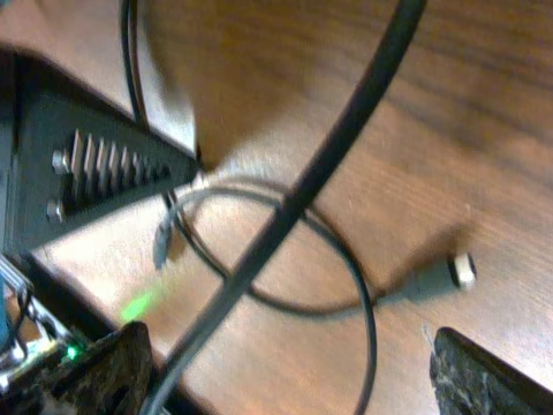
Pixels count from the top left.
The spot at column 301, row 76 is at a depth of 13.3 centimeters.
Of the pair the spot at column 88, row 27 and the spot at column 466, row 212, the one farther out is the spot at column 88, row 27.
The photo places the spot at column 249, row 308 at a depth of 22.1 centimeters.
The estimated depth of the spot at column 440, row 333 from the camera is 8.8 centimeters.
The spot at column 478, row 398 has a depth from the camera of 7.0 centimeters.
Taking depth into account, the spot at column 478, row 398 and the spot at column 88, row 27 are 22.6 centimeters apart.
